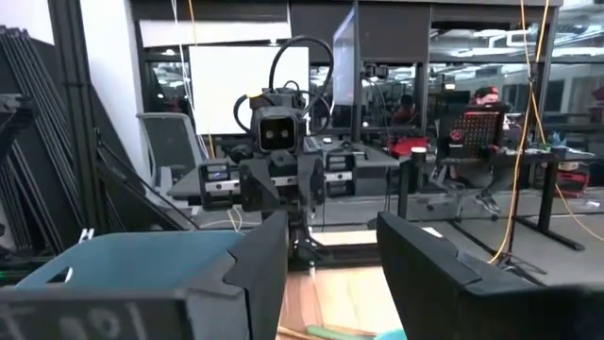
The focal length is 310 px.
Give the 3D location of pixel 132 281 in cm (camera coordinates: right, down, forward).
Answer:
(-30.4, 19.5, 52.4)

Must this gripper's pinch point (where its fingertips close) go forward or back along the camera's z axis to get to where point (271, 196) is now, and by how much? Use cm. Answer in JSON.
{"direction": "forward", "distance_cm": 19.7}

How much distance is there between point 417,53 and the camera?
333.1 centimetres

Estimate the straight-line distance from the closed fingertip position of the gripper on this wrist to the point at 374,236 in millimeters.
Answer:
698

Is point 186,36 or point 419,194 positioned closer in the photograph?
point 186,36

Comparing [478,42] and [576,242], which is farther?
[478,42]

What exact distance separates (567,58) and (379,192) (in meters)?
2.830

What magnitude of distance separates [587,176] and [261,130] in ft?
15.380

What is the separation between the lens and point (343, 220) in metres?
3.036

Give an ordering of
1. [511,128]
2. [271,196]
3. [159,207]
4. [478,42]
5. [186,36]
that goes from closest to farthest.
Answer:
[271,196] < [159,207] < [511,128] < [186,36] < [478,42]

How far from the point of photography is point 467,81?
136.84 inches

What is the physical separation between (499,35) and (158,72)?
3.795 meters

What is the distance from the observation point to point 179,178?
2.162 metres

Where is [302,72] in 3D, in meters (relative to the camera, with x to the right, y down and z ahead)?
(-0.057, -1.020, 3.203)

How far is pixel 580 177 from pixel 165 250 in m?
4.598

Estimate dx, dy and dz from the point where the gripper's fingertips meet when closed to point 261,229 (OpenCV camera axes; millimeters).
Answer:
(-24, -1, -22)

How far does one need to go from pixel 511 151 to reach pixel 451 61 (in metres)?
1.584

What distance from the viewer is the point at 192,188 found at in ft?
3.385

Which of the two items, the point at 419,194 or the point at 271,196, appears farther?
the point at 419,194

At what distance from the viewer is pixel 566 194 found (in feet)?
11.755

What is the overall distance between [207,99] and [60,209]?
1.573 metres

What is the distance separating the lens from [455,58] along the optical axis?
3.414 m

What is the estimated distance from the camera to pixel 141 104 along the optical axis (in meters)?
3.150

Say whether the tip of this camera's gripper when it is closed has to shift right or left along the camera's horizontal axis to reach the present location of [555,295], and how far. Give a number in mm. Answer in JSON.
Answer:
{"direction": "right", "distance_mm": 21}

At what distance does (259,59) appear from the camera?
10.213 feet

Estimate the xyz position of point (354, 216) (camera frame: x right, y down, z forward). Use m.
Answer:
(0.473, 0.481, 3.114)

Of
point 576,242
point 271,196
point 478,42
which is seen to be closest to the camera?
point 271,196
